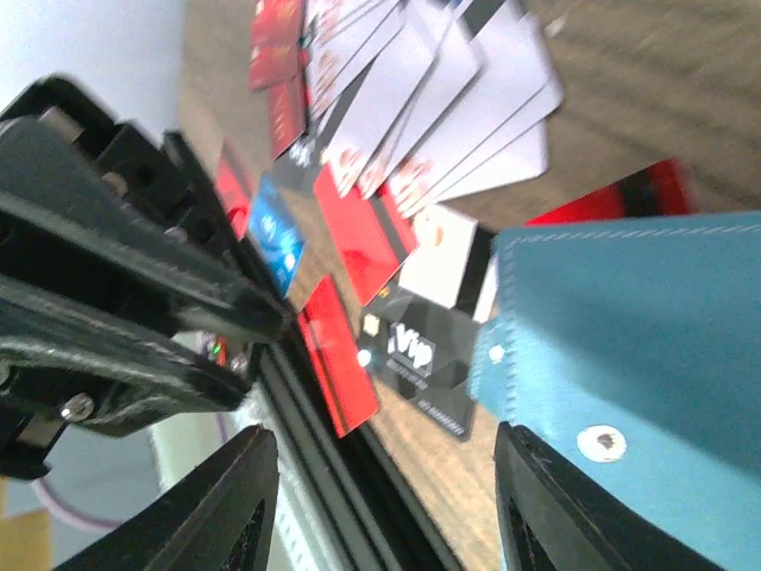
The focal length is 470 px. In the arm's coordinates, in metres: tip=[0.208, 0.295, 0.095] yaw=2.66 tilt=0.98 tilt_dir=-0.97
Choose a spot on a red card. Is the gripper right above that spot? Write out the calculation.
Red card: at (324, 321)
Where the gripper would land: (598, 389)
Gap right in the image ≈ -0.177 m
Gap up in the image ≈ 0.004 m
Image right, in the arm's axes = (cos(yaw), sin(yaw)) = (cos(2.66), sin(2.66)) = (-0.886, 0.463)
Image up, in the arm's axes = (-sin(yaw), cos(yaw)) = (-0.463, -0.886)
Move = gap right × image right + gap up × image up = -0.177 × (-0.886, 0.463) + 0.004 × (-0.463, -0.886) = (0.155, -0.085) m
Goal = tip + move = (0.208, 0.295) + (0.155, -0.085) = (0.363, 0.210) m
Length of the move = √(0.155² + (-0.085)²) = 0.177 m
Lined up (within 0.02 m)? 0.177 ≥ 0.02, so no
